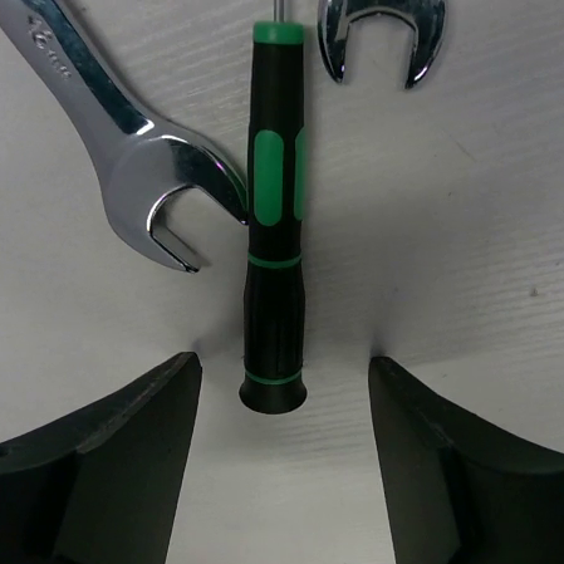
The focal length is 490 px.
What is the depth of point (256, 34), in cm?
9.3
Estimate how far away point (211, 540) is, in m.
0.209
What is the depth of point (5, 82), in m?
0.106
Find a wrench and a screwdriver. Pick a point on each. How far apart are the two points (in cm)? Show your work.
Wrench: pixel (147, 157), depth ≈ 11.2 cm
Screwdriver: pixel (273, 390), depth ≈ 13.5 cm
Gap across the image ≈ 6.3 cm
Depth gap = 13.5 − 11.2 = 2.3 cm
Straight-line distance = √(gap across the image² + depth gap²) = √(6.3² + 2.3²) = 6.7 cm
